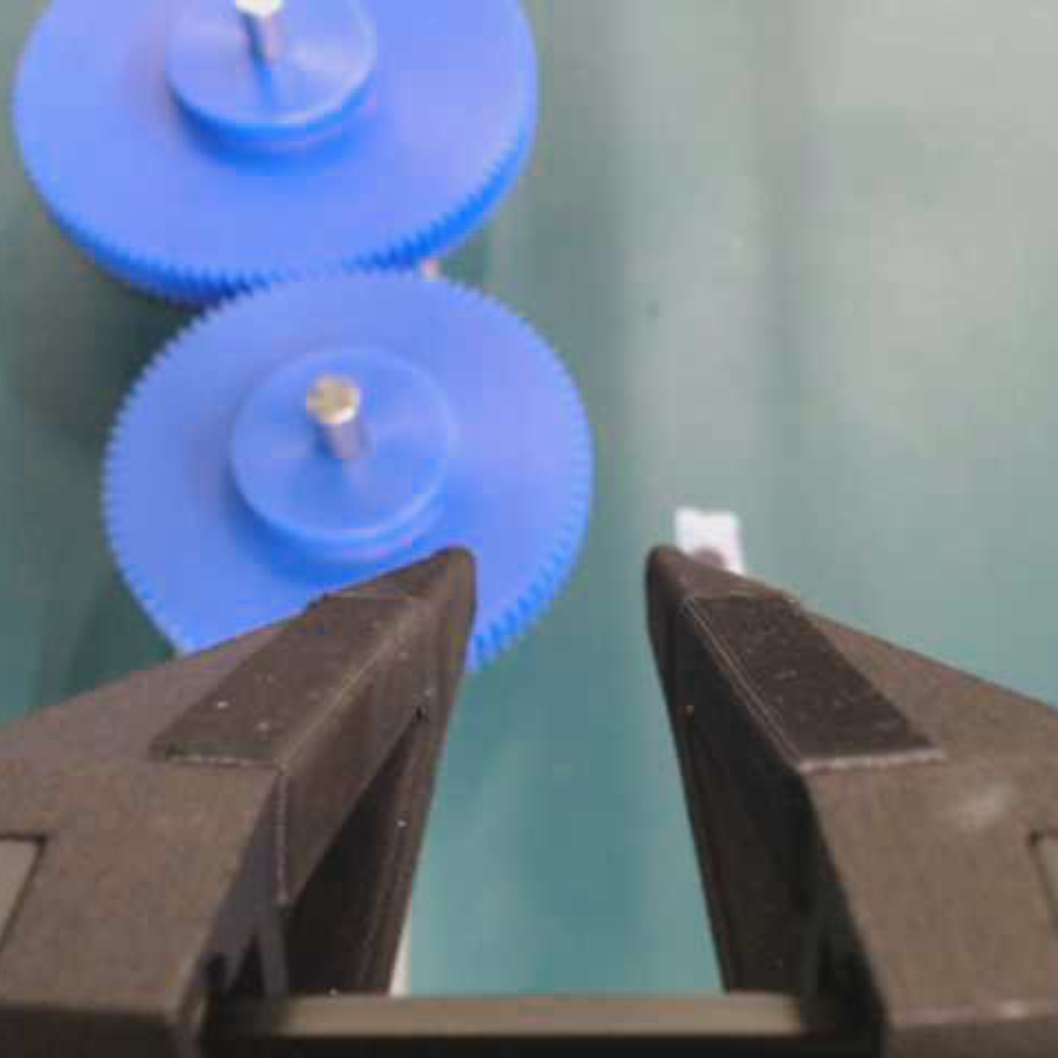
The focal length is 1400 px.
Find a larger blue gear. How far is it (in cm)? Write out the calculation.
Location: (210, 175)
Endpoints: (20, 150), (527, 150)
Size in the image = 527 - 20 = 507 px
Actual size ≈ 14.7 cm
Depth = focal length · actual size / size in the image = 1400 · 14.7 / 507 = 40.6 cm
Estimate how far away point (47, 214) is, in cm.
46.0
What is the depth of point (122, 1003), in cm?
7.9
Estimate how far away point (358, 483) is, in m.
0.34
